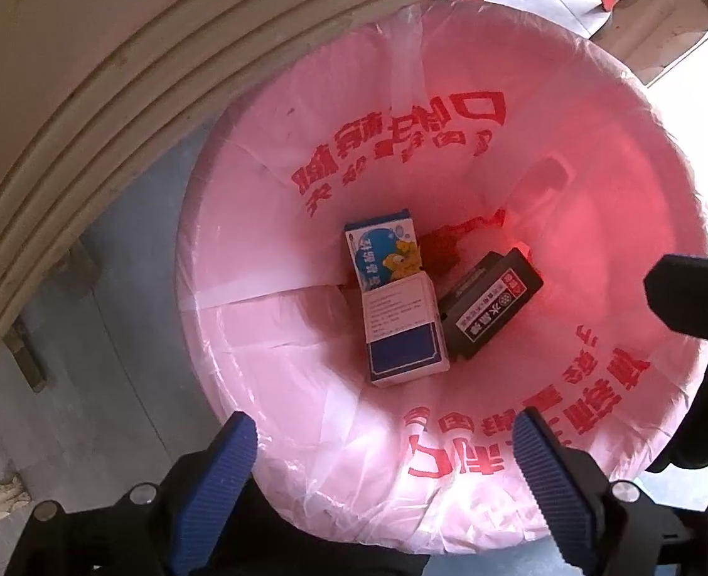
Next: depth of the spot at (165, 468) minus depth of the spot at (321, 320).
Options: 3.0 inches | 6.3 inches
6.3 inches
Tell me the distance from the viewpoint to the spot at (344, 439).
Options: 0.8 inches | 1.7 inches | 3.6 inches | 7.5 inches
7.5 inches
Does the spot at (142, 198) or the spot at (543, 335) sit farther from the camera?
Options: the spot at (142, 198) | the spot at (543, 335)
the spot at (142, 198)
